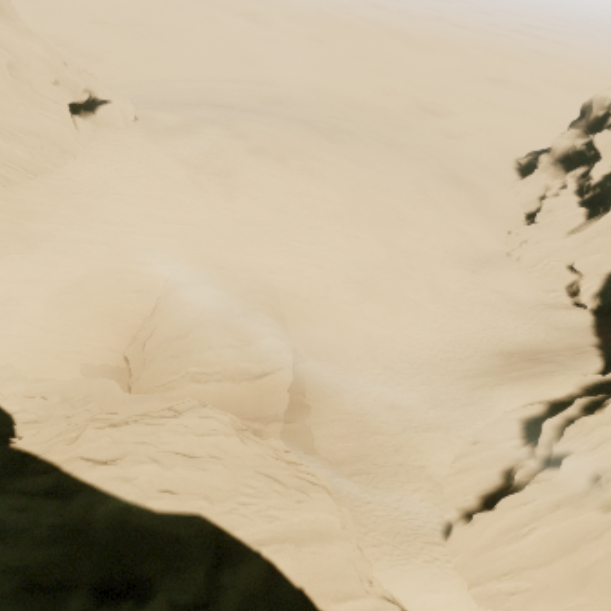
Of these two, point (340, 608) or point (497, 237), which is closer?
point (340, 608)

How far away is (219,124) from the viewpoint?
2193 inches

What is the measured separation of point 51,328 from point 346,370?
57.6 feet

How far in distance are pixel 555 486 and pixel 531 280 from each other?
28.7 m

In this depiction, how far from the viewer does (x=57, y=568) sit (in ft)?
38.9

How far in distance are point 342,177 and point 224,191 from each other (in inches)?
548

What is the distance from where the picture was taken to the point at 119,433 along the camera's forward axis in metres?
14.8

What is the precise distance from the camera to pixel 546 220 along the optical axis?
62.1m

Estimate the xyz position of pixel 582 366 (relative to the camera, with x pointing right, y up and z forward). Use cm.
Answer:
(1769, -424, 3924)

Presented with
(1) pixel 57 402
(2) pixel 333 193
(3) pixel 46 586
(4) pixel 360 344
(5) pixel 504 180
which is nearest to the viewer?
(3) pixel 46 586

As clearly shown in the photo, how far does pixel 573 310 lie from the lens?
48.8 meters

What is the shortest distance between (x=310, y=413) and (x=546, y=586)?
47.1ft

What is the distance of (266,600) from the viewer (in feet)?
42.6

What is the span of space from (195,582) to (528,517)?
61.0 feet

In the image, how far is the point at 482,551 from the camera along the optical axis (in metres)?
25.6

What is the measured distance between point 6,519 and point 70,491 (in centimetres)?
152

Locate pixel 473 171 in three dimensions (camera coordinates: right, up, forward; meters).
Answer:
(20.54, 15.92, 78.70)

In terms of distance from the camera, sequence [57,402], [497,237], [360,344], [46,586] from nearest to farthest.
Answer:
[46,586], [57,402], [360,344], [497,237]

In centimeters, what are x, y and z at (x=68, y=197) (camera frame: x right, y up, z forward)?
(-1579, 694, 3867)

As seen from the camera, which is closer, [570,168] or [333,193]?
[333,193]

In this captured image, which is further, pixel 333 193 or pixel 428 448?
pixel 333 193

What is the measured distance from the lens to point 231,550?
13386 mm

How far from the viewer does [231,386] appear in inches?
1112
